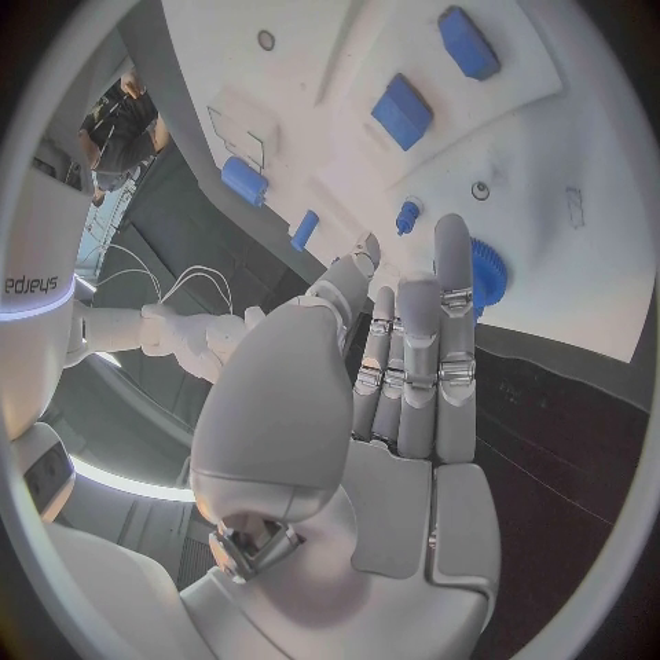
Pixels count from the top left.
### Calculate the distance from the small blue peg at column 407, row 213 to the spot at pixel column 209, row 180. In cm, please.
roughly 51.5 centimetres

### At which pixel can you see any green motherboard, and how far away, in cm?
I don't see any green motherboard in this image.

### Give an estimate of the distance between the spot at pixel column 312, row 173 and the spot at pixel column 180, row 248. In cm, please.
roughly 138.3 centimetres

